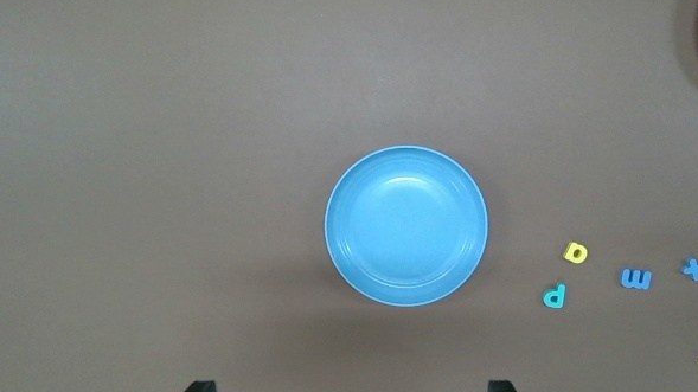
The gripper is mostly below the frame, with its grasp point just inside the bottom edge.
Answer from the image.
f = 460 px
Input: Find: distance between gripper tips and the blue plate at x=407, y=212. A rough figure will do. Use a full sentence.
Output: Distance from the claw tips to the blue plate at x=407, y=212 is estimated at 0.42 m.
